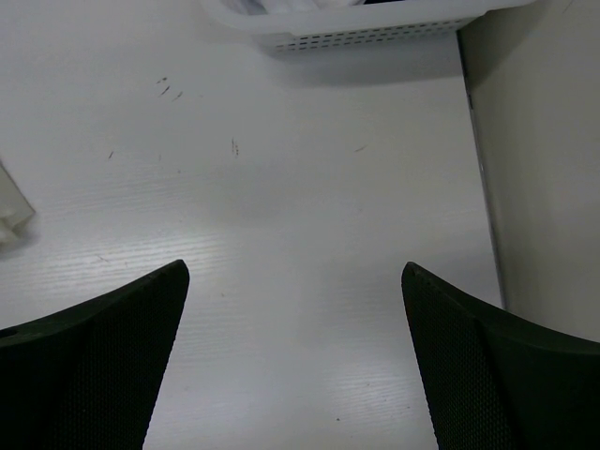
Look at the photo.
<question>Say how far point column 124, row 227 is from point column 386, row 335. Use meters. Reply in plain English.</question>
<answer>Straight-line distance, point column 124, row 227 to point column 386, row 335: 0.263 metres.</answer>
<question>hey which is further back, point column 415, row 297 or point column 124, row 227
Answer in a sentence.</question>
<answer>From the camera's viewpoint, the farther of point column 415, row 297 and point column 124, row 227 is point column 124, row 227.</answer>
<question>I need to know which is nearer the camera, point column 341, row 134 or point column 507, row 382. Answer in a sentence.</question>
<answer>Between point column 341, row 134 and point column 507, row 382, the one more in the foreground is point column 507, row 382.</answer>
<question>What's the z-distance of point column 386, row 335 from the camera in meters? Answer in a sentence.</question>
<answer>In camera coordinates, point column 386, row 335 has a depth of 0.338 metres.</answer>
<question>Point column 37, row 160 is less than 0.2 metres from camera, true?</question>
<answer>No</answer>
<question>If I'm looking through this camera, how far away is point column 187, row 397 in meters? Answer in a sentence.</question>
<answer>Along the camera's viewing axis, point column 187, row 397 is 0.329 metres out.</answer>
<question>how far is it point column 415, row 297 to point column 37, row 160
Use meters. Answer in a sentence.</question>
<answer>Point column 415, row 297 and point column 37, row 160 sit about 0.375 metres from each other.</answer>
